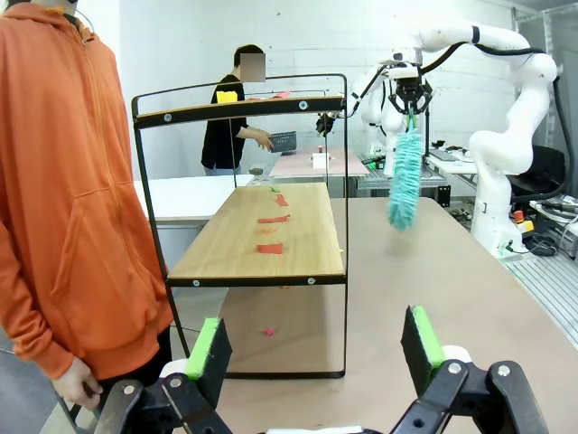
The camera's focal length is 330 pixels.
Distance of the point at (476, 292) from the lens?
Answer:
I'd estimate 21 inches.
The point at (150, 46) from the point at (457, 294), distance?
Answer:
Estimated: 93 inches.
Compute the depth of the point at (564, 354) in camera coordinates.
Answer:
Depth: 14 inches.
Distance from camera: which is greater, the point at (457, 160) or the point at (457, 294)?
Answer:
The point at (457, 160), by depth.
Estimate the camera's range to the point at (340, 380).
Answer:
15 inches or so.
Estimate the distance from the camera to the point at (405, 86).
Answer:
Roughly 30 inches from the viewpoint.
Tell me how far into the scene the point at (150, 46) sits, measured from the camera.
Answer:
That's 74 inches.
